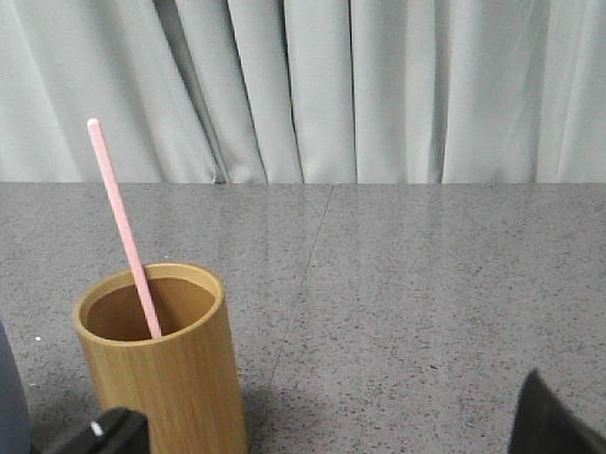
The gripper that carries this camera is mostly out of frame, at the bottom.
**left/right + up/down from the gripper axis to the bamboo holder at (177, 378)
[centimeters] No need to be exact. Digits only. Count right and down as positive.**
(-8, 9)

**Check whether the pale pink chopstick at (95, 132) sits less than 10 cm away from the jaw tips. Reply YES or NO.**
NO.

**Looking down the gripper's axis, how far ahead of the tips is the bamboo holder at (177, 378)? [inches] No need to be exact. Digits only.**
7

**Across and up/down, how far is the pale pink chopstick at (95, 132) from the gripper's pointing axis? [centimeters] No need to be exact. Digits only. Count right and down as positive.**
(-13, -3)

